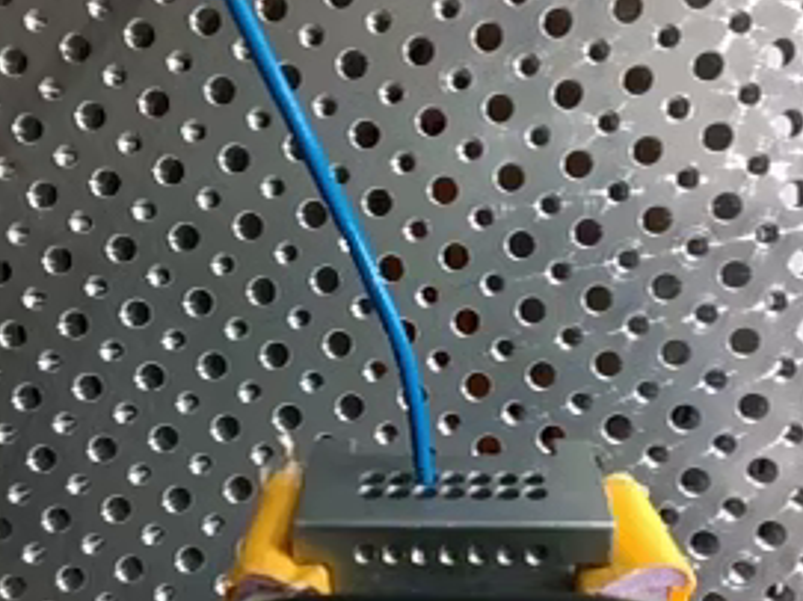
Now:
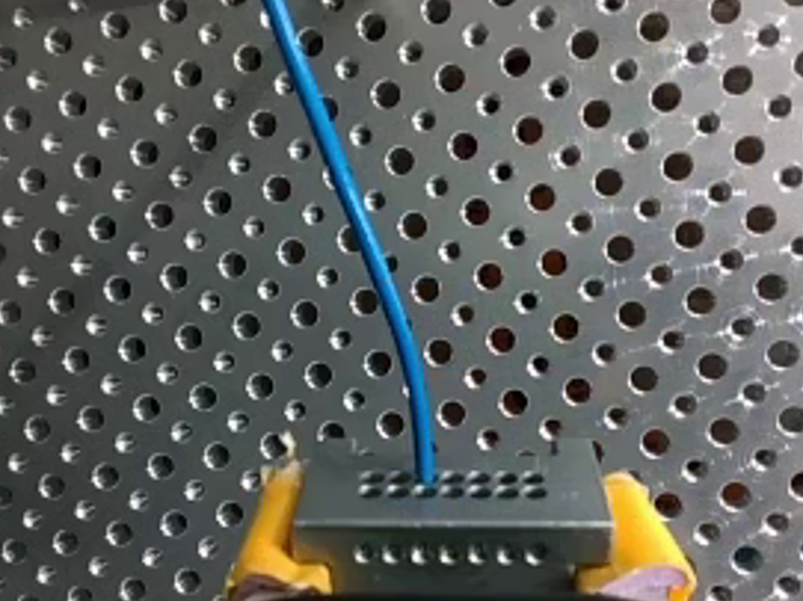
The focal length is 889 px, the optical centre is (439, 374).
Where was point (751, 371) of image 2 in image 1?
[712, 358]
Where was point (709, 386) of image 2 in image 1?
[672, 372]
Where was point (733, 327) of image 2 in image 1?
[697, 313]
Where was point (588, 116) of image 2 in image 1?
[559, 96]
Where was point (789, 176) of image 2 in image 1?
[755, 164]
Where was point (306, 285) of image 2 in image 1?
[263, 261]
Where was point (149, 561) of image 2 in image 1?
[89, 548]
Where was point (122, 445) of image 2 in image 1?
[60, 426]
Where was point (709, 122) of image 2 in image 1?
[679, 107]
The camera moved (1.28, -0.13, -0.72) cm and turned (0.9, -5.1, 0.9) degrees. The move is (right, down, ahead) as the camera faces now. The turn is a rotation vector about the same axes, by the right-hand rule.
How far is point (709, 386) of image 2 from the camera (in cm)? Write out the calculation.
Match in image 1: (672, 372)
Lens distortion: small
With the camera's turn undone = (672, 372) rotated by (-0.9, 5.1, -0.9) degrees = (759, 382)
Parallax in x = 759 − 709 = 50 px
Pixels from centre = 759 − 439 = 320 px
Depth = (focal length × move right − pixels from centre × move ahead) ÷ parallax = (889 × 1.28 − 320 × (-0.72)) ÷ 50 = (1137.92 − (-230.4)) ÷ 50 = 1368.32 ÷ 50 = 27.4 cm
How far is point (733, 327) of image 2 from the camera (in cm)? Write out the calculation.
Match in image 1: (697, 313)
Lens distortion: small
With the camera's turn undone = (697, 313) rotated by (-0.9, 5.1, -0.9) degrees = (784, 321)
Parallax in x = 784 − 733 = 51 px
Pixels from centre = 784 − 439 = 345 px
Depth = (focal length × move right − pixels from centre × move ahead) ÷ parallax = (889 × 1.28 − 345 × (-0.72)) ÷ 51 = (1137.92 − (-248.4)) ÷ 51 = 1386.32 ÷ 51 = 27.2 cm
